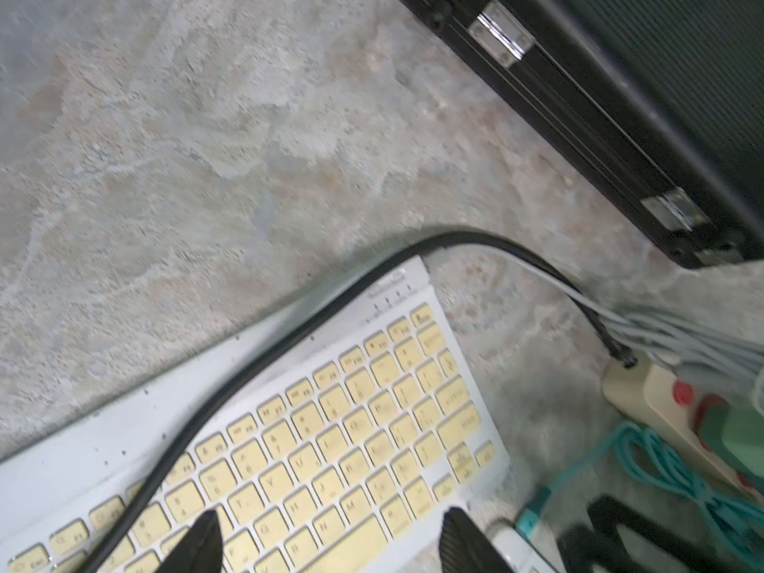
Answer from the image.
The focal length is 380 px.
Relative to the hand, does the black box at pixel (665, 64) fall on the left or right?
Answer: right
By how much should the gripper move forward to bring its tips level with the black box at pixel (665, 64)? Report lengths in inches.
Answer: 7.7
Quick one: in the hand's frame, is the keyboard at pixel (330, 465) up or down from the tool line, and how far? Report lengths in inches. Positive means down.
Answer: 3.3
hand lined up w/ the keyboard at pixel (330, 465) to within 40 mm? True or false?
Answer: false
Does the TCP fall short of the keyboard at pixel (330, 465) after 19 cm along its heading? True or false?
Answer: false
